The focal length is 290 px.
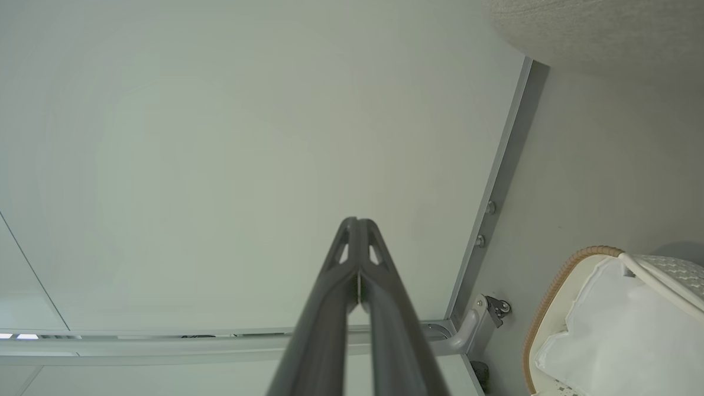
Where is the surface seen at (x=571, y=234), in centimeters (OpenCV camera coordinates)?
(42.8, 7.1, 55.9)

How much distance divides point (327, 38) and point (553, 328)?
0.630m

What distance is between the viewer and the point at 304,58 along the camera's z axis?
55.3 centimetres

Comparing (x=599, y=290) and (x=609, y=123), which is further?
(x=609, y=123)

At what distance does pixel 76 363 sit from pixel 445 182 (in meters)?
1.068

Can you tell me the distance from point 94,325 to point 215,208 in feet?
1.836

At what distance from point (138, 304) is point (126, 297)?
3.8cm

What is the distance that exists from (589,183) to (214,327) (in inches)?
39.24

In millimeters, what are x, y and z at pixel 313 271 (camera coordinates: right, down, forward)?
(-105, 203, 791)

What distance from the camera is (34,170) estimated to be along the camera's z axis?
1.895 feet

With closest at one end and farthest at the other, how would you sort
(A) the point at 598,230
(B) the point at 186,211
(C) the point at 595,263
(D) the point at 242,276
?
(C) the point at 595,263 → (A) the point at 598,230 → (B) the point at 186,211 → (D) the point at 242,276

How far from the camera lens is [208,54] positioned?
531 millimetres

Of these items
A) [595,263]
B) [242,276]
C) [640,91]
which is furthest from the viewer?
[242,276]

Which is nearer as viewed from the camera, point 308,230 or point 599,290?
point 599,290

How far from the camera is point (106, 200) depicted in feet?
2.062

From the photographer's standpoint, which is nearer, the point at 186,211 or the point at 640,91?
the point at 640,91

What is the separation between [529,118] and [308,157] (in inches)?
20.55

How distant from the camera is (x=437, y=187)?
708 millimetres

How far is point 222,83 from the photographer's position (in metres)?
0.556

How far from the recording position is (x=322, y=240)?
74.7 cm

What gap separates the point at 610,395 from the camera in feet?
1.317

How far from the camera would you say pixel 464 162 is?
0.684m

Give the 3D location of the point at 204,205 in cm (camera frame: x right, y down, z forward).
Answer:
(-34.0, 1.8, 66.2)
